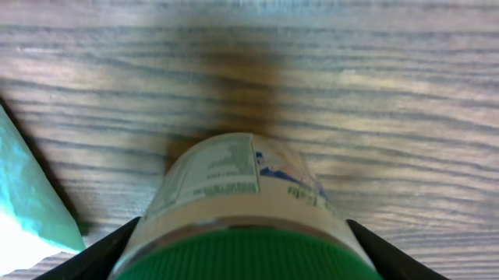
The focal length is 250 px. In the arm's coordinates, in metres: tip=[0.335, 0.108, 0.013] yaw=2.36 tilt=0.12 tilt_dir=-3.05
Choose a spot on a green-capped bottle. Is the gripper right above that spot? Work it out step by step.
Green-capped bottle: pixel (233, 183)
Where the gripper would land: (243, 202)
Gap right in the image: about -0.005 m
Gap up in the image: about 0.029 m
Image right, in the arm's axes = (cos(yaw), sin(yaw)) = (cos(2.36), sin(2.36)) = (-0.710, 0.704)
Image up, in the arm's axes = (-sin(yaw), cos(yaw)) = (-0.704, -0.710)
Move = gap right * image right + gap up * image up = -0.005 * (-0.710, 0.704) + 0.029 * (-0.704, -0.710) = (-0.017, -0.024) m
New position = tip + move = (0.335, 0.108) + (-0.017, -0.024) = (0.318, 0.084) m
Length of the move = sqrt((-0.017)^2 + (-0.024)^2) = 0.029 m
Lined up (within 0.02 m)? 0.029 >= 0.02, so no
